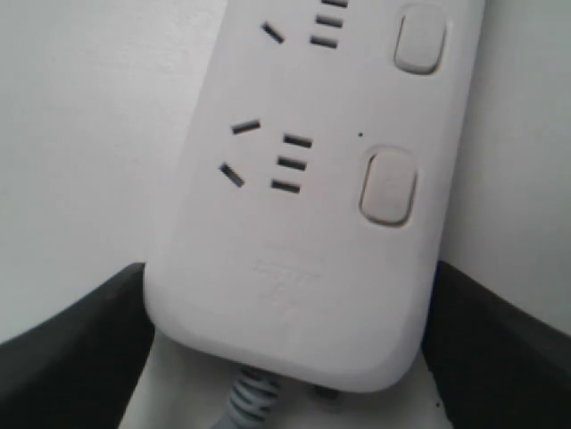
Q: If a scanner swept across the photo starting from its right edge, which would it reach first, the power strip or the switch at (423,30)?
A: The switch
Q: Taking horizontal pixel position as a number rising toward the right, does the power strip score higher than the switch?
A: No
